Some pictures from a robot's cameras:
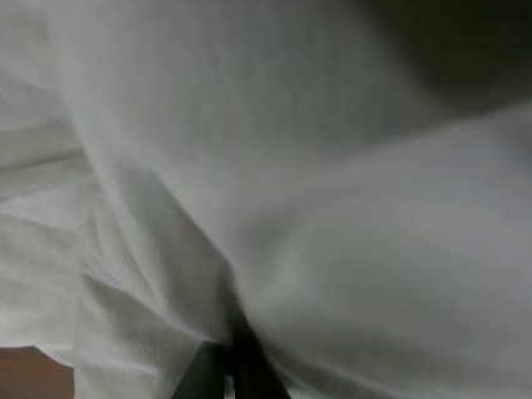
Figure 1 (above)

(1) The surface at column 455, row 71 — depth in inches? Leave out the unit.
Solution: 2.7
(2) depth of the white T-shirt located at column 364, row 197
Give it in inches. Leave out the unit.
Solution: 3.3
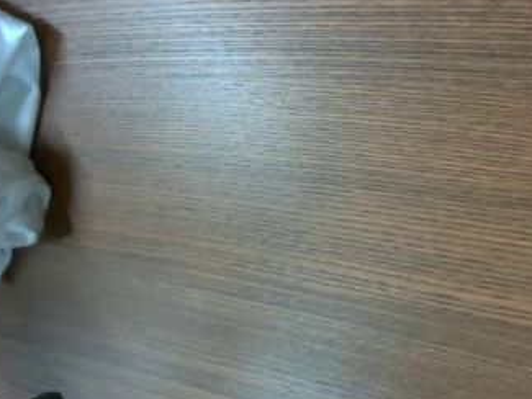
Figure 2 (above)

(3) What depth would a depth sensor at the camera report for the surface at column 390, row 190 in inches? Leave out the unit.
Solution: 9.5
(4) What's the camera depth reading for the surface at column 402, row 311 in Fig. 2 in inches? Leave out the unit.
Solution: 9.8
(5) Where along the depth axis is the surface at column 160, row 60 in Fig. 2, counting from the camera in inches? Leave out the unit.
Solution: 11.4
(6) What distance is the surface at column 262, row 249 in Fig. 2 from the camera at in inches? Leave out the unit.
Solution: 11.0
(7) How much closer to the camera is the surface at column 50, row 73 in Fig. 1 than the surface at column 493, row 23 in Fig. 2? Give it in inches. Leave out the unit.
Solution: 5.1
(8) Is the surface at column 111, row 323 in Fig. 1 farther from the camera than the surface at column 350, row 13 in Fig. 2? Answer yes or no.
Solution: no
